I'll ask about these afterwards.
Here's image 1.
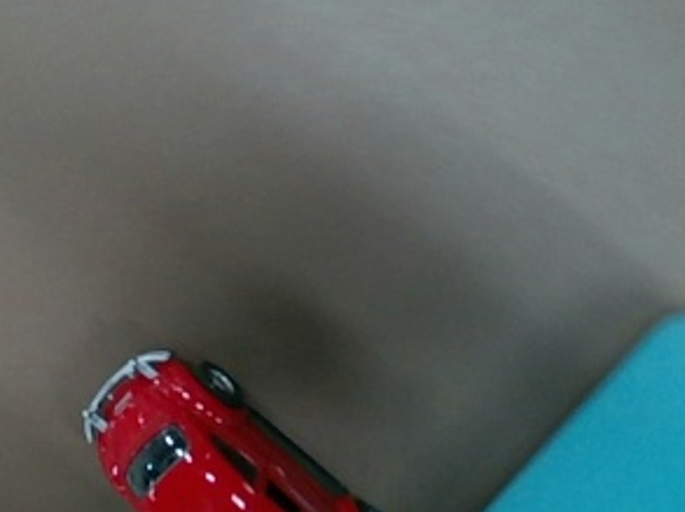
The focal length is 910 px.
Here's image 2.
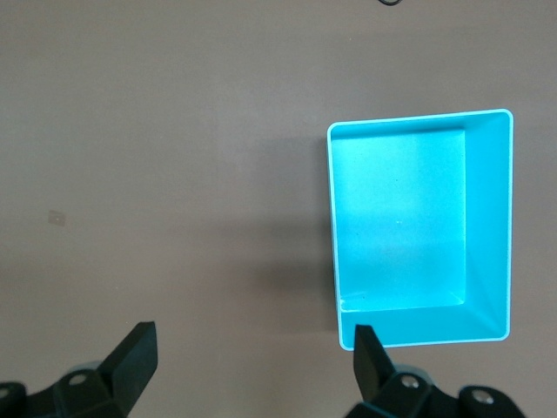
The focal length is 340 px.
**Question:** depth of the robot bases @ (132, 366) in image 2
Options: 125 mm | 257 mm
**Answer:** 125 mm

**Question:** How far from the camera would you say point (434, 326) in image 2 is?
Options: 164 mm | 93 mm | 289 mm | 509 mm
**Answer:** 509 mm

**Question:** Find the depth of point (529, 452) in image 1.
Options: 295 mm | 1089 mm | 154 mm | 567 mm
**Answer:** 295 mm

